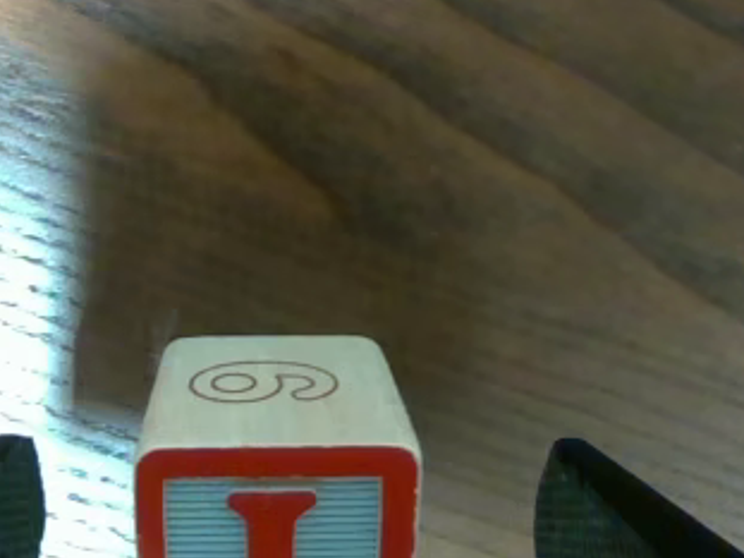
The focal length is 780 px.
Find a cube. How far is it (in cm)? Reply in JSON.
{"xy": [281, 451], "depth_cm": 8.0}
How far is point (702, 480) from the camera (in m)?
0.118
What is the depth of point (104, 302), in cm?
10.7
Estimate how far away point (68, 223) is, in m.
0.105
